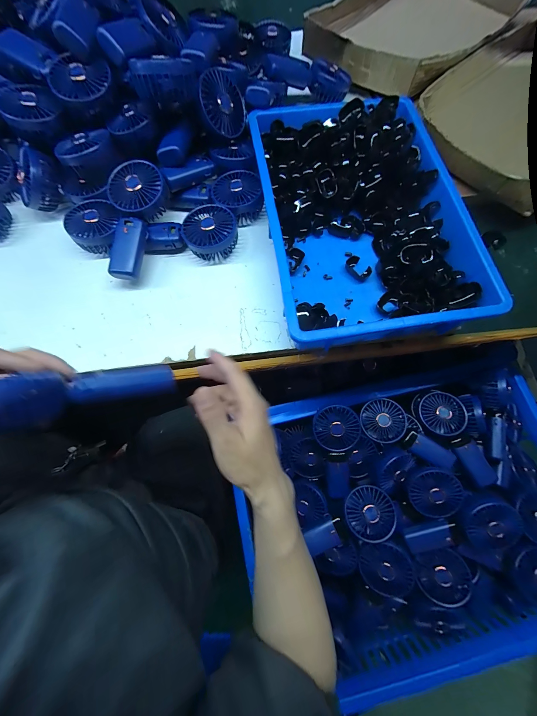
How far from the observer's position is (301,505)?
0.510m

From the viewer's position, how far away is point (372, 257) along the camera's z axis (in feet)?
1.470

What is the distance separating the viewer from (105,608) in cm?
20.6

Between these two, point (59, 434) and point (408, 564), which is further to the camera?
point (59, 434)

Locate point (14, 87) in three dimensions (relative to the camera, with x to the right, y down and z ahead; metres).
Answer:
(-0.392, -0.419, 0.411)

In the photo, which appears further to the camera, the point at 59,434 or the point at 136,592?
the point at 59,434

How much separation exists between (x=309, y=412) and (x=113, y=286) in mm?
427

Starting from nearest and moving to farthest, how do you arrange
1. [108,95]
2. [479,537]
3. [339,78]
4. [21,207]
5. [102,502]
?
[102,502] → [108,95] → [479,537] → [21,207] → [339,78]

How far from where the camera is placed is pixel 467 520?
1.473 feet

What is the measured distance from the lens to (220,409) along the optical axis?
24.4cm

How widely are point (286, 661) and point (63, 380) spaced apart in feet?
1.099

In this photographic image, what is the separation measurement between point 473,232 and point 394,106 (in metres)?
0.262

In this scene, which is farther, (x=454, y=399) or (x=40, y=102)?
(x=454, y=399)

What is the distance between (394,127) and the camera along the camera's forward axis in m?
0.437

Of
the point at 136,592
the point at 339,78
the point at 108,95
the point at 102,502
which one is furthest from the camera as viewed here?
the point at 339,78

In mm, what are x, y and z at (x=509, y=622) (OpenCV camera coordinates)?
(445, 488, 491)

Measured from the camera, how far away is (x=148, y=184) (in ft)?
1.332

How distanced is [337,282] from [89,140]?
443mm

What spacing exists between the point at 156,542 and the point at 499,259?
28.33 inches

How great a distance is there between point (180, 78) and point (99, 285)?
1.028ft

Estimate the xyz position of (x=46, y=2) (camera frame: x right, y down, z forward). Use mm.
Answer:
(-336, -537, 402)

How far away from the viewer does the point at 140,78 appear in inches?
14.51

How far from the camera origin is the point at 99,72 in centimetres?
39.2
